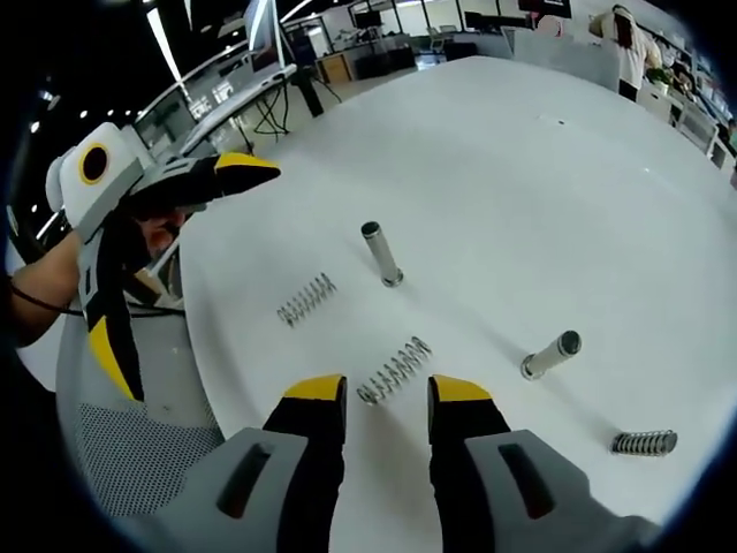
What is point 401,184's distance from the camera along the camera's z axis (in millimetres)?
246

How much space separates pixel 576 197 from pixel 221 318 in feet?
1.263

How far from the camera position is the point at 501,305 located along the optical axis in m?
0.149

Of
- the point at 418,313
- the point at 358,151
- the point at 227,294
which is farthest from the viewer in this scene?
the point at 358,151

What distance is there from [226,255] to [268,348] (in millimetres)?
165

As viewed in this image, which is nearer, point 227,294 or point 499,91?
point 227,294

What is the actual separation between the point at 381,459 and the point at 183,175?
0.229 meters

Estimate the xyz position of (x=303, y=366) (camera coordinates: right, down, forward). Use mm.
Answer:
(-55, 70, 164)

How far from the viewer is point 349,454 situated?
0.121m

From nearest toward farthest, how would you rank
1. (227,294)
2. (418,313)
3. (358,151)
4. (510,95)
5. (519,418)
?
(519,418), (418,313), (227,294), (358,151), (510,95)

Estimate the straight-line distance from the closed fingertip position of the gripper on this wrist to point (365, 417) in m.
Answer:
0.033

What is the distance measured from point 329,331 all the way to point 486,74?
74.8cm

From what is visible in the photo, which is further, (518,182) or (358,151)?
(358,151)

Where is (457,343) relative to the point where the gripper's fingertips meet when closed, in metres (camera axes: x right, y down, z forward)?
(0.046, -0.016, 0.019)

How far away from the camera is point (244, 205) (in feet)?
1.087

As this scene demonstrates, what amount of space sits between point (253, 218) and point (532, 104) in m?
0.522

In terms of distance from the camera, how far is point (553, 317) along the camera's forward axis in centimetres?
13.3

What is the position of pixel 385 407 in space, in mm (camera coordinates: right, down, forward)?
(4, 84, 135)

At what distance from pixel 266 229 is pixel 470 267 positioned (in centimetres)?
23.3

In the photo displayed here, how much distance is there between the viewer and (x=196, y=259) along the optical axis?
297 mm

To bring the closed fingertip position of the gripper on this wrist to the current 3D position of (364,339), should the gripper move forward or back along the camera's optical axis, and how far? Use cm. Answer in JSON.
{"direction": "forward", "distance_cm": 3.9}

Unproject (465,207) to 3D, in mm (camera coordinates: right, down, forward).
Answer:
(78, -57, 205)

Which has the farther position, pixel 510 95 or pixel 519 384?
pixel 510 95

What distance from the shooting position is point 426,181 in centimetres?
23.9

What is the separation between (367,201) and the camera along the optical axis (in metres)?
0.246

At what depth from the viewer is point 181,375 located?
0.601 ft

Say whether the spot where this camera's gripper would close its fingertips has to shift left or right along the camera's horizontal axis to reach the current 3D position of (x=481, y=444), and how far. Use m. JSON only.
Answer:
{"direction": "right", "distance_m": 0.026}
